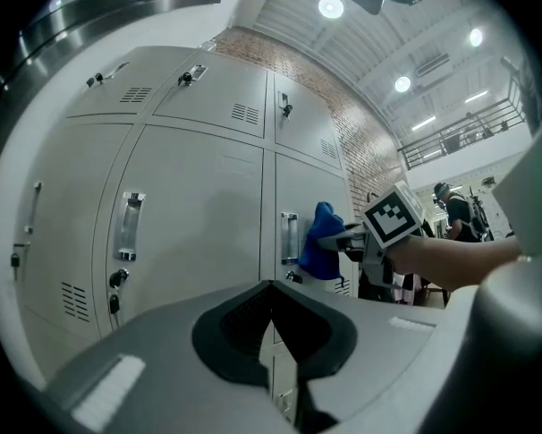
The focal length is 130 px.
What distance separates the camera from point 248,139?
0.921ft

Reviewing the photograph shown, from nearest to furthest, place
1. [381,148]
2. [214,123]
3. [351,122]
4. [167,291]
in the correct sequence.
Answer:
[167,291], [214,123], [351,122], [381,148]

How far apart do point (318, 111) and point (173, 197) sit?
60.6cm

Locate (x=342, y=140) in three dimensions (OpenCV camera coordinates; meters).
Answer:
(0.932, -0.988, 1.493)

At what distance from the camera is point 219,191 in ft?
0.761

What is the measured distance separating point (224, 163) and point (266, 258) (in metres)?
0.200

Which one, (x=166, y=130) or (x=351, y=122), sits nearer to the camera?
(x=166, y=130)

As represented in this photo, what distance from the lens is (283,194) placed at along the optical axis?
29.1cm

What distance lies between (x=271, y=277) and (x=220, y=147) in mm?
278

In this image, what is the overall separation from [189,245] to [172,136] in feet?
0.702

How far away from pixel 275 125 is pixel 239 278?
0.380 metres

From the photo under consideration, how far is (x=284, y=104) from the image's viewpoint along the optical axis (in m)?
0.373

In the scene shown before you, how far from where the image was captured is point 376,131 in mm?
2626

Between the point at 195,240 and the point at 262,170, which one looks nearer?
the point at 195,240

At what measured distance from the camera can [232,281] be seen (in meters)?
0.211

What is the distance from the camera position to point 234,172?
0.252 metres

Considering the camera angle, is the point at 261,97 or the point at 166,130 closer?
the point at 166,130

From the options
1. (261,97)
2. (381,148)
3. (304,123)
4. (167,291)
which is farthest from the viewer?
(381,148)

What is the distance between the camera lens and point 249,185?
26.0cm

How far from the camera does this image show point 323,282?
0.964 ft

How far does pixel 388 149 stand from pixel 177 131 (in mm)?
4460

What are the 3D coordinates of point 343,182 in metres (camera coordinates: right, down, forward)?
(0.244, -0.117, 0.412)

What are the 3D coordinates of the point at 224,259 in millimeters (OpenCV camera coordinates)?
(-78, 70, 213)
